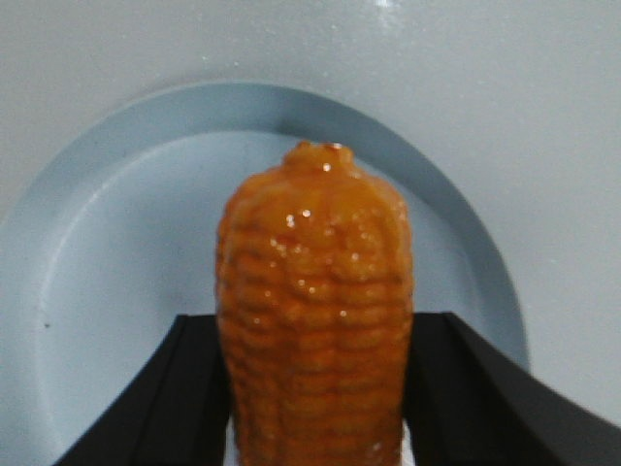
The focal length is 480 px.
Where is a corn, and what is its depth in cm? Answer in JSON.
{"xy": [315, 285], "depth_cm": 8.4}
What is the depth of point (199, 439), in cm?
7.7
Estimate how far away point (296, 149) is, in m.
0.096
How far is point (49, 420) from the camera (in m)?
0.177
